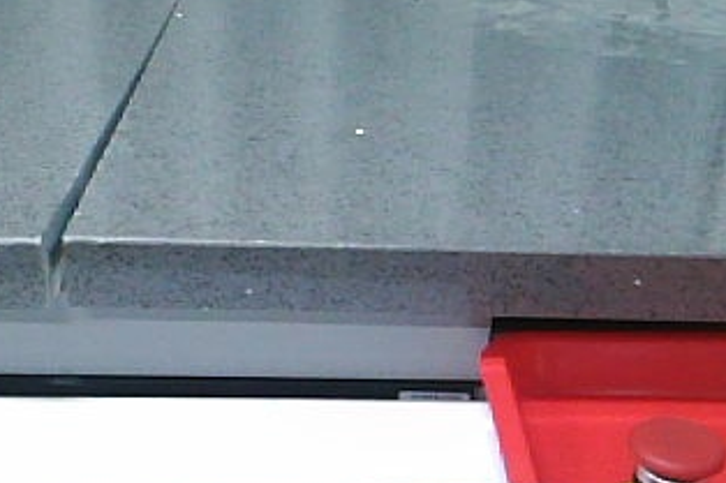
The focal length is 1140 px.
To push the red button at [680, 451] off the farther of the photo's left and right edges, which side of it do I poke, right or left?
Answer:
right
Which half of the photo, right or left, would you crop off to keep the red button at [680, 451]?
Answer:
left
